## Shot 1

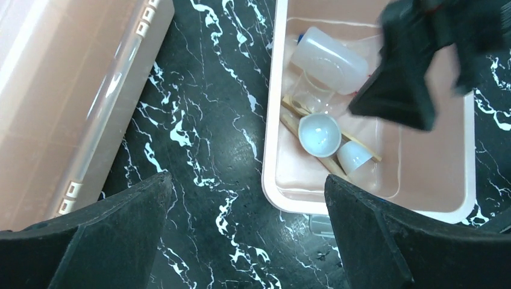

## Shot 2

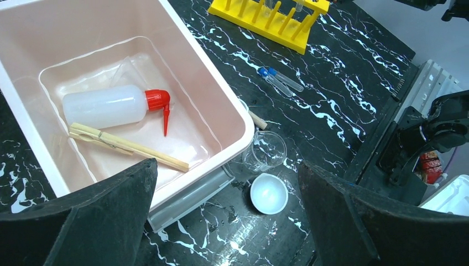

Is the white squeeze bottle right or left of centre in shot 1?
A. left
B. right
B. right
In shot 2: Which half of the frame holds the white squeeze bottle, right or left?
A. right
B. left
B. left
